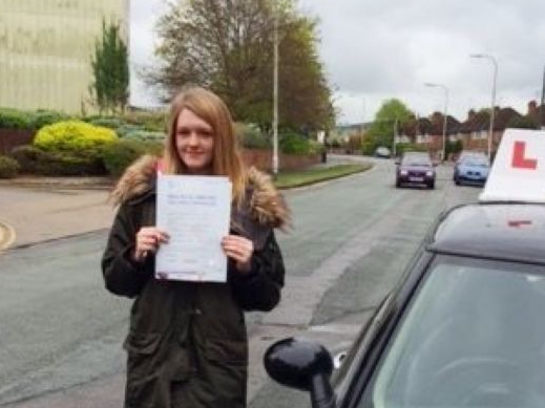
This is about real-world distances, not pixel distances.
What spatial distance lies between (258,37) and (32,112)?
11.3 metres

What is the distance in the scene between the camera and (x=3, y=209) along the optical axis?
69.9 ft

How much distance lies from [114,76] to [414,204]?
90.2ft

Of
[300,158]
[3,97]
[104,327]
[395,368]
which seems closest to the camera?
[395,368]

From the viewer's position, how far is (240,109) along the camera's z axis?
44421 millimetres

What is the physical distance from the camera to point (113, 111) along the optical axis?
50.7m

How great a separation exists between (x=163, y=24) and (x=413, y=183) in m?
14.6

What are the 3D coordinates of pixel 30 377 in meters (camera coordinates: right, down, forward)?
(-1.72, 1.23, 6.49)

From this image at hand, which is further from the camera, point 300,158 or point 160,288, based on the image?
point 300,158

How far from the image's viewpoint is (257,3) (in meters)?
43.8

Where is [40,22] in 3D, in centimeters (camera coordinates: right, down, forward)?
(-1307, -1024, 5139)

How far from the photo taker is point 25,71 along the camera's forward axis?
5068cm

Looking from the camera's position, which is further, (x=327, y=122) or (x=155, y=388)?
(x=327, y=122)

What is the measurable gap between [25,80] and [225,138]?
4976 centimetres

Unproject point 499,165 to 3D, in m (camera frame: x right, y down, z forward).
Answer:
(1.08, -0.19, 4.42)

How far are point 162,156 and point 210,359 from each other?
777 mm

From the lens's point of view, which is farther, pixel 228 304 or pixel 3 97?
pixel 3 97

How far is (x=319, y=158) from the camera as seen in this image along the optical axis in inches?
2820

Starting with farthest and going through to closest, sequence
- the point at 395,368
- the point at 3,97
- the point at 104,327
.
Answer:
1. the point at 3,97
2. the point at 104,327
3. the point at 395,368

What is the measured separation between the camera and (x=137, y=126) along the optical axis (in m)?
40.5

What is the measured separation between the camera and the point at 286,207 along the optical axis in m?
3.38

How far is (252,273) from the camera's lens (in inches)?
125

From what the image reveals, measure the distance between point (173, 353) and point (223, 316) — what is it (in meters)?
0.22
